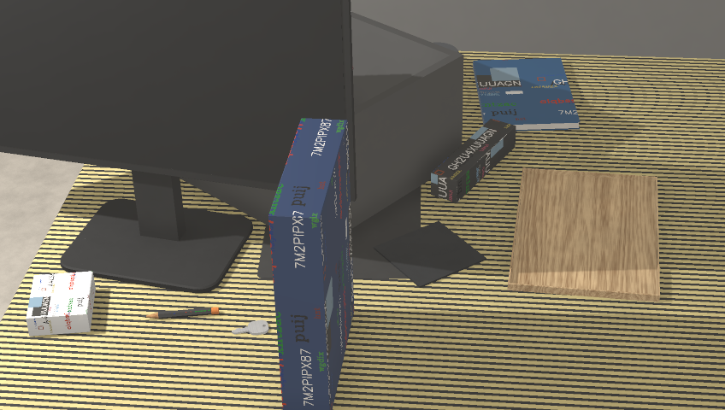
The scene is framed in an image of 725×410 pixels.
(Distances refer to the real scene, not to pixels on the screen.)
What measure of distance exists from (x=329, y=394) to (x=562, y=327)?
1.046ft

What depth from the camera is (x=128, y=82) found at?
5.584ft

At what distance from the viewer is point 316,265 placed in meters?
1.433

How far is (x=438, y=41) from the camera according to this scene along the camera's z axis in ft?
7.703

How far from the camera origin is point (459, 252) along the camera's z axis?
71.19 inches

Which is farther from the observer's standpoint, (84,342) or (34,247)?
(34,247)

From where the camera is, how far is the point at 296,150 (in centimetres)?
151.1

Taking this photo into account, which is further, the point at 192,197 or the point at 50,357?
the point at 192,197

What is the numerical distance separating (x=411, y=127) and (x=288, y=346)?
0.484 metres

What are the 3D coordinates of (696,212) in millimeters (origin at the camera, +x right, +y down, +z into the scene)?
(451, 10, 1878)

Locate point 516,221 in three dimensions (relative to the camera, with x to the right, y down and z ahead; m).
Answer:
(0.205, 0.022, 1.852)

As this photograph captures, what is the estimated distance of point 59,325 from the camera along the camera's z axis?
1.682m

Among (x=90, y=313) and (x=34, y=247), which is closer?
(x=90, y=313)

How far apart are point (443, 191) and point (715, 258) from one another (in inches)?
14.75

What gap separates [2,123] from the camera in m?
1.794

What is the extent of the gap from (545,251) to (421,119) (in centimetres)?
25.2

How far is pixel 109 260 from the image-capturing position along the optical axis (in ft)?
5.906
